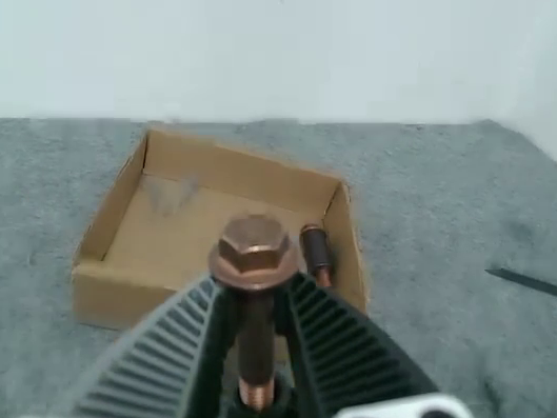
Operator: Next, the distance between the spot at (355,55) and the copper bolt @ (254,254). Reply in plain English.
Robot: The actual distance between the spot at (355,55) and the copper bolt @ (254,254) is close to 0.541 meters.
Operator: Could you estimate how far the spot at (245,333) is from the camera? Reply in plain English.
Robot: The depth of the spot at (245,333) is 0.125 meters.
Operator: Farther one, the spot at (195,190) or the copper bolt @ (254,254)? Reply in plain English.
Robot: Comparing the copper bolt @ (254,254) and the spot at (195,190), the more distant object is the spot at (195,190).
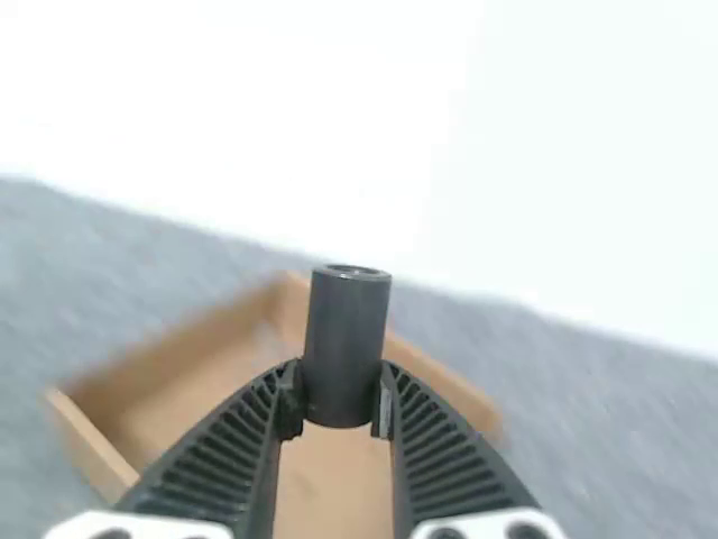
Operator: Next, the distance between the spot at (174,357) and the black sleeve @ (347,336). Reply in plain English.
Robot: The actual distance between the spot at (174,357) and the black sleeve @ (347,336) is close to 0.220 meters.
Operator: Could you estimate how far the black sleeve @ (347,336) is from the camera? Reply in plain English.
Robot: The depth of the black sleeve @ (347,336) is 0.114 meters.
Operator: Farther one, the spot at (140,372) or the spot at (608,42)? Reply in plain English.
Robot: Comparing the spot at (608,42) and the spot at (140,372), the more distant object is the spot at (608,42).
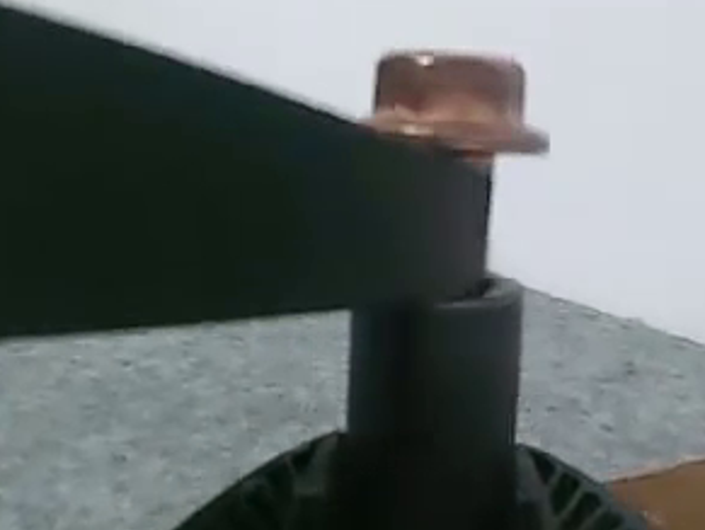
Operator: Next, the distance between the spot at (616,359) and the black sleeve @ (430,434). Reply in plain English.
Robot: The actual distance between the spot at (616,359) and the black sleeve @ (430,434) is close to 0.401 meters.
Operator: Could you estimate how far the black sleeve @ (430,434) is from the camera? Reply in plain English.
Robot: The depth of the black sleeve @ (430,434) is 0.116 meters.
Operator: Farther one, the spot at (289,485) or the spot at (660,177)? Reply in plain English.
Robot: Comparing the spot at (660,177) and the spot at (289,485), the more distant object is the spot at (660,177).
